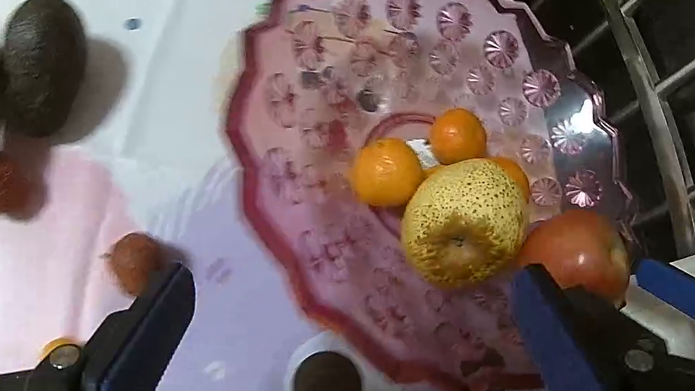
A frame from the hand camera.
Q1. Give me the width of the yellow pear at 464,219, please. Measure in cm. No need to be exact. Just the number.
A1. 7

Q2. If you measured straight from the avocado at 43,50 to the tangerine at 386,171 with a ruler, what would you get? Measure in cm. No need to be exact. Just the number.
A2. 20

